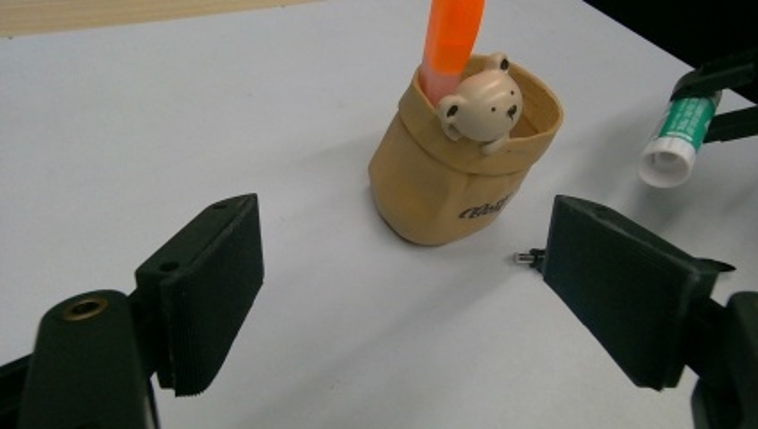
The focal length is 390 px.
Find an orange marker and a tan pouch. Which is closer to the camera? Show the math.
Orange marker: pixel (458, 25), depth ≈ 14.8 cm
Tan pouch: pixel (444, 186), depth ≈ 18.0 cm
Depths: 14.8 < 18.0
Closer: orange marker
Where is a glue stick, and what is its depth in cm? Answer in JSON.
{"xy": [667, 163], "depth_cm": 22.0}
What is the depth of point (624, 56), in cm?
42.5
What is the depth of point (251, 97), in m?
0.268
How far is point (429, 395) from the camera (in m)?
0.169
